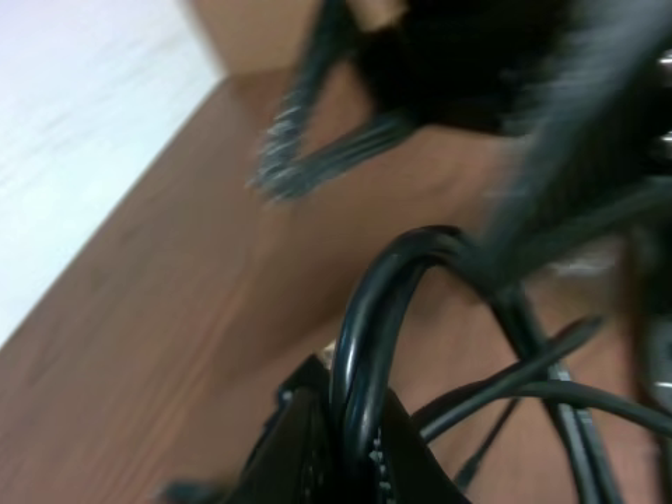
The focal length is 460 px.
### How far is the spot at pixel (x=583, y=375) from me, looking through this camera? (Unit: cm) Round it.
34 cm

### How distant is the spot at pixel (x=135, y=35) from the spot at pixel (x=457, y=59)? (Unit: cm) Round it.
81 cm

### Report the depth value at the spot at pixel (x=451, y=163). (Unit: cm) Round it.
55 cm

